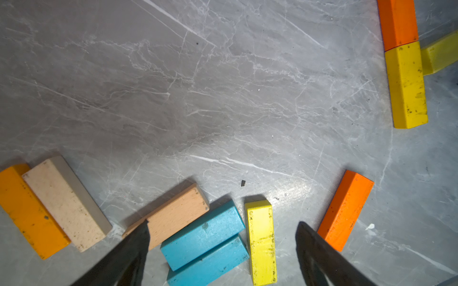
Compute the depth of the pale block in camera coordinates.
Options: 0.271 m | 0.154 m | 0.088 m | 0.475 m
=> 0.154 m
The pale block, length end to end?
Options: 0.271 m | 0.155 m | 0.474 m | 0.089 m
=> 0.089 m
